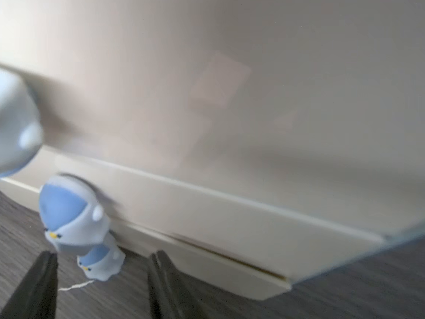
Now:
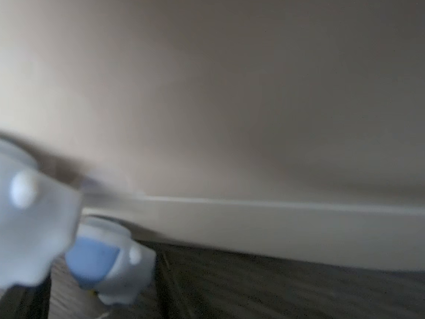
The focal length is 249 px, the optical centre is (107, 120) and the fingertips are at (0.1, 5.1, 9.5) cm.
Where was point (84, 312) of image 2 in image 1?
[75, 277]
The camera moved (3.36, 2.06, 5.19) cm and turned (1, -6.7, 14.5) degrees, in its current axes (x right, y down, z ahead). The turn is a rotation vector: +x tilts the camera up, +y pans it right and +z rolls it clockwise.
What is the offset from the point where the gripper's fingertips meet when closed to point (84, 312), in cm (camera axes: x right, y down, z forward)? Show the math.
In image 1: (75, 277)
Lens distortion: small
Without the rotation = (75, 277) rotated by (-1, 6.7, -14.5) degrees = (145, 283)
Disparity in x = 145 - 84 = 61 px
Pixels from centre = 145 - 107 = 38 px
Depth = (focal length * move right - pixels from centre * move ahead) / disparity = (249 * 3.36 - 38 * 5.19) / 61 = (836.64 - 197.22) / 61 = 639.42 / 61 = 10.5 cm
Right of the camera ~ -1.0 cm
Down from the camera ~ 7.6 cm
From the fingertips = (right, down, depth) - fingertips = (-1.0, 7.6, 10.5) - (0.1, 5.1, 9.5) = (-1.1, 2.5, 1.0) cm
Between the fingers? no
